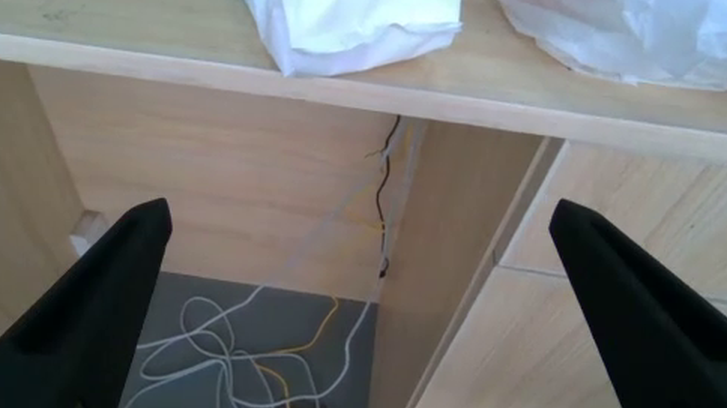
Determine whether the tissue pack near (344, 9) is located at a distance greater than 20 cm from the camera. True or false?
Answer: true
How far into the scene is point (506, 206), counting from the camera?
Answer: 39.6 cm
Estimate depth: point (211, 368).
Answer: 105.5 cm
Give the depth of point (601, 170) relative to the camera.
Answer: 34.4 cm
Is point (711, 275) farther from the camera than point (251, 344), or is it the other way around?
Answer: point (251, 344)
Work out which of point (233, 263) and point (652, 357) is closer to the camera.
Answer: point (652, 357)
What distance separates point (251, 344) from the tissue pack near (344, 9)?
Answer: 96.3 cm
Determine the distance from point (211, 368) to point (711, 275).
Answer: 94.6 cm
